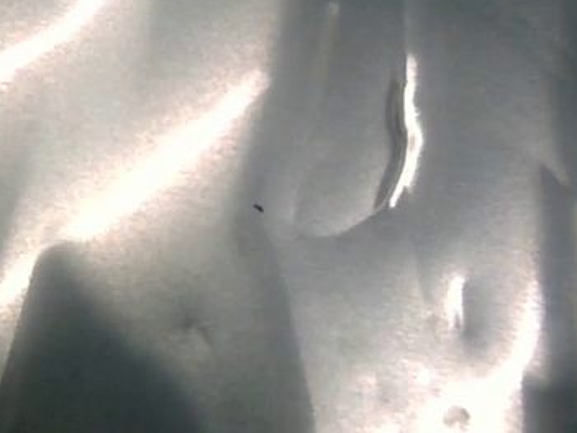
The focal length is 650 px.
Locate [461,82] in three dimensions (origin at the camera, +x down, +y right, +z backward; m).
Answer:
(-0.014, 0.017, -0.068)

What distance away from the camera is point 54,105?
0.057m

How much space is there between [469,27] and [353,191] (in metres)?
0.023

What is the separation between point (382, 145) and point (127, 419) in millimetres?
34

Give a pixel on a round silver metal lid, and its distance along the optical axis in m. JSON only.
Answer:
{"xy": [231, 179], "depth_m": 0.060}

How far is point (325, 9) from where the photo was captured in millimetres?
67

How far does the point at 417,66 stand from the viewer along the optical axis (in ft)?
0.222

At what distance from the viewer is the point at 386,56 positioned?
67 millimetres

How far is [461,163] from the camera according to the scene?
6.6 centimetres

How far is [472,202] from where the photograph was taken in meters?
0.065

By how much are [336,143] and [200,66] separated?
0.015 m

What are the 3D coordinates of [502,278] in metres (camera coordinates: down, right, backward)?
(0.005, 0.019, -0.063)

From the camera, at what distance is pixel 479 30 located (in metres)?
0.070

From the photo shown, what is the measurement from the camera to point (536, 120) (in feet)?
0.226
